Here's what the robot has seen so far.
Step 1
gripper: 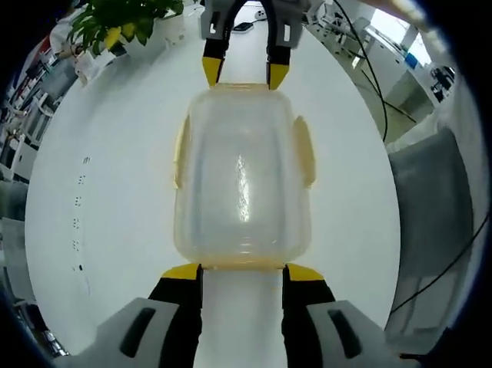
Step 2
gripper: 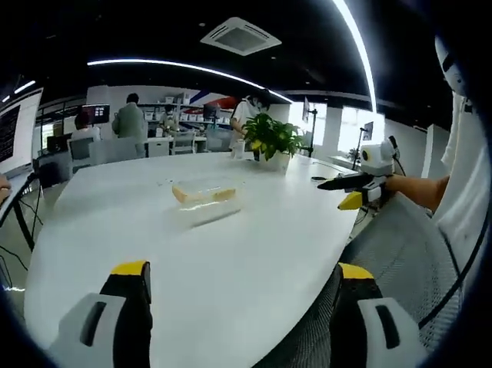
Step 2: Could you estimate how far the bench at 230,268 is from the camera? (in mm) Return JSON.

{"result_mm": 243}

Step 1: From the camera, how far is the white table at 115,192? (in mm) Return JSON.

{"result_mm": 195}

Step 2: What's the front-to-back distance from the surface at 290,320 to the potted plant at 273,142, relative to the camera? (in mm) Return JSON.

{"result_mm": 696}

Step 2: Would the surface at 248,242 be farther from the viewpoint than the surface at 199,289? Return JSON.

{"result": true}

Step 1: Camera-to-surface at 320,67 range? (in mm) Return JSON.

{"result_mm": 284}

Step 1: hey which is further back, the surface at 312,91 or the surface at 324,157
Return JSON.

{"result": "surface at 312,91"}

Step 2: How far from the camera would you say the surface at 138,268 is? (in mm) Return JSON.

{"result_mm": 81}

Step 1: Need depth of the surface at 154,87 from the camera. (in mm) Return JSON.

{"result_mm": 252}

